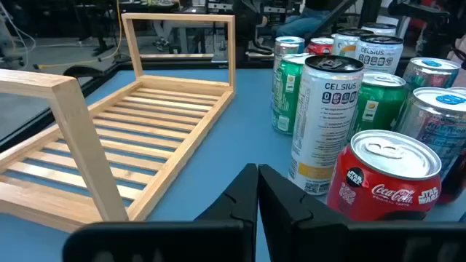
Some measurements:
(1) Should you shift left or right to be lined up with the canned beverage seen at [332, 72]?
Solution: right
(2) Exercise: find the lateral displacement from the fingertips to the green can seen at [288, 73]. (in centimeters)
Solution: right by 6.9 cm
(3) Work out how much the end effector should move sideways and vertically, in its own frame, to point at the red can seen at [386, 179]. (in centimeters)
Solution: right by 8.4 cm, then down by 2.1 cm
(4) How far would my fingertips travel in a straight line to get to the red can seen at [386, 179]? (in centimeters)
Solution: approximately 9.2 cm
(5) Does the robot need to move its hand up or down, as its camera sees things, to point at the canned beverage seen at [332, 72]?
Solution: up
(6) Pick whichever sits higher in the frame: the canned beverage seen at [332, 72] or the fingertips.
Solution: the canned beverage seen at [332, 72]
